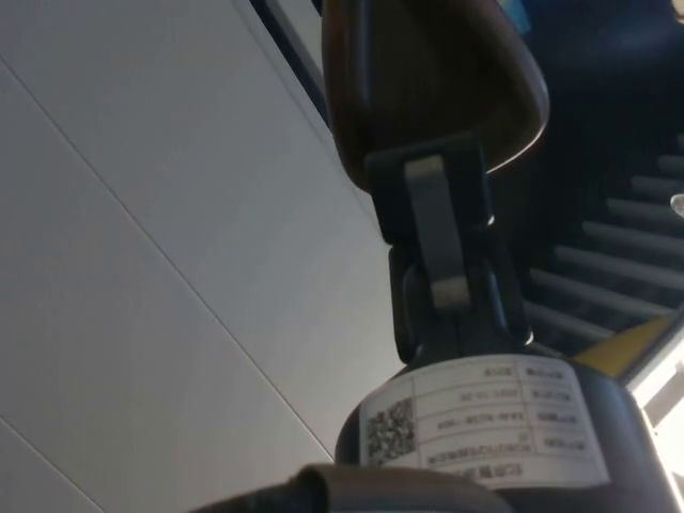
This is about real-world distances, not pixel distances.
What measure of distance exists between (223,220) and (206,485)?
405 mm

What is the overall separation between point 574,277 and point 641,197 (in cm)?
35.9

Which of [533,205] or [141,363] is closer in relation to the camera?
[141,363]

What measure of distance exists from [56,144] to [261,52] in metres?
0.26

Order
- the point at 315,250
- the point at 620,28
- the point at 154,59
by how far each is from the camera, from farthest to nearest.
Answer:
the point at 620,28 > the point at 315,250 > the point at 154,59

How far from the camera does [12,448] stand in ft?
2.68

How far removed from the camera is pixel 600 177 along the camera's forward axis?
2.13 metres

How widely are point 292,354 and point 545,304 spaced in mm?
1339

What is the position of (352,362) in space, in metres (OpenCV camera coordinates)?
(0.013, 0.150, 1.028)

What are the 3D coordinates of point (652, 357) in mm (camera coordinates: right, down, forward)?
(763, 221, 1623)

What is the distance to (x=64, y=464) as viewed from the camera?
857mm

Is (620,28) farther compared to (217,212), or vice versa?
(620,28)

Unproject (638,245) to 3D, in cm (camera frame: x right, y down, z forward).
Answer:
(91.0, -7.1, 202.5)

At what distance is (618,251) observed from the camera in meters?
2.09

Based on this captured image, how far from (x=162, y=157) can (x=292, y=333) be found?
319 millimetres

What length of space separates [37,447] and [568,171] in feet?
5.71

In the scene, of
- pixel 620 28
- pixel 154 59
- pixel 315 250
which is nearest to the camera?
pixel 154 59

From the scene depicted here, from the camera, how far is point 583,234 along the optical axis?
2.16 metres

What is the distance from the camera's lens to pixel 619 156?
7.007 ft

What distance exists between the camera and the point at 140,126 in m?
0.77

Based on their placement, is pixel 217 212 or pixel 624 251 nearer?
pixel 217 212

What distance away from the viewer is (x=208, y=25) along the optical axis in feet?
2.45

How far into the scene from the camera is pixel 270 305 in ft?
3.05
